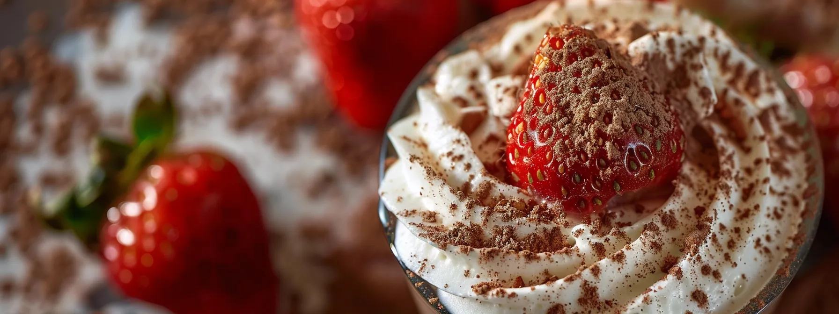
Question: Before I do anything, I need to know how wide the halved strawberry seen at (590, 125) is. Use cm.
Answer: 2.7 cm

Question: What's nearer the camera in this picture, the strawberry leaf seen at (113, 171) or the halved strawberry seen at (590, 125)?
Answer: The halved strawberry

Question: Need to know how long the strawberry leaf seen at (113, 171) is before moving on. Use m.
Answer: 0.037 m

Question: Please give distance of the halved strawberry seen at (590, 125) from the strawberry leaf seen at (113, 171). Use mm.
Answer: 114 mm

